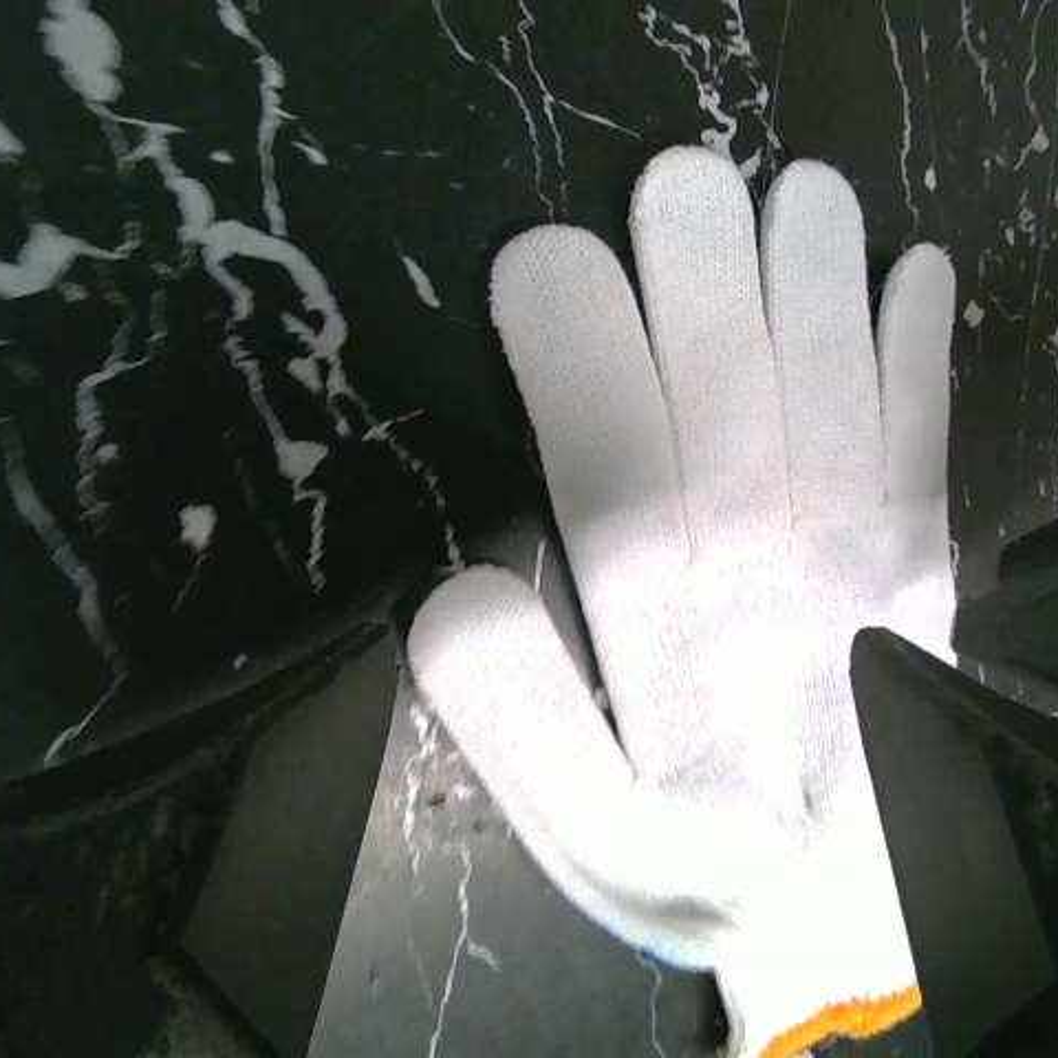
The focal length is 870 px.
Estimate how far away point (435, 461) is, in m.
0.168
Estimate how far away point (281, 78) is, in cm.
14.5
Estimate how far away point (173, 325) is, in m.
0.144
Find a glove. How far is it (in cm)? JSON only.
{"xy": [748, 474], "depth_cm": 19.3}
